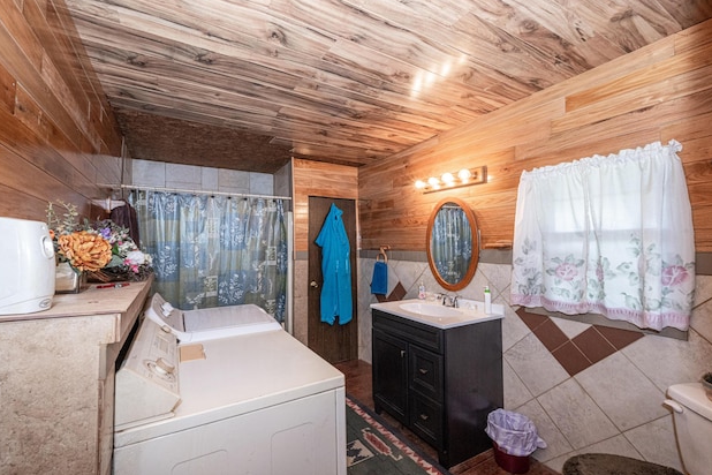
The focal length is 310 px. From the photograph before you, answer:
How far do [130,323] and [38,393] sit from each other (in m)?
0.29

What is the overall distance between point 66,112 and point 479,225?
231 cm

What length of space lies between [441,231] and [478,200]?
1.33 feet

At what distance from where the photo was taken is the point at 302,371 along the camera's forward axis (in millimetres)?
1326

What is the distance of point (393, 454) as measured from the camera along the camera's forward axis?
1992mm

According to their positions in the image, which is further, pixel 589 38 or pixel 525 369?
pixel 525 369

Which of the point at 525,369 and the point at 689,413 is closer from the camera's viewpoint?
the point at 689,413

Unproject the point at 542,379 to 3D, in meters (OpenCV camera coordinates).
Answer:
(1.13, 0.86, 1.90)

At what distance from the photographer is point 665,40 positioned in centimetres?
144

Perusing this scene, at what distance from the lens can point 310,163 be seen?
3.24m

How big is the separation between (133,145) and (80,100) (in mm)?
1541

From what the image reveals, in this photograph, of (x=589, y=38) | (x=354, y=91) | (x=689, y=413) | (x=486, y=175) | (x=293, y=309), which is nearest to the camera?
(x=689, y=413)

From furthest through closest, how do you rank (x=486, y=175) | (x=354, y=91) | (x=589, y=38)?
(x=486, y=175)
(x=354, y=91)
(x=589, y=38)

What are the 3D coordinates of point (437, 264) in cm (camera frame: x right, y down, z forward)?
(68, 23, 263)

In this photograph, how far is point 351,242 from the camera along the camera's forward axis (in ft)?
11.7

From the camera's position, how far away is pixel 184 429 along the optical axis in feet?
3.28

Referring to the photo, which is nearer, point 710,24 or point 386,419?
point 710,24

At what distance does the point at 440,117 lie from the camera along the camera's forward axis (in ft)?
7.43

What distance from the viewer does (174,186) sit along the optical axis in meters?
3.27

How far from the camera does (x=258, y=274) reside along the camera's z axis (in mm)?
3081

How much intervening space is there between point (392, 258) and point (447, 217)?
812 millimetres

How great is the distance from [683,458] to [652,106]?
1.50 metres

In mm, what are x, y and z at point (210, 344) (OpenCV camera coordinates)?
(-783, 575, 1701)
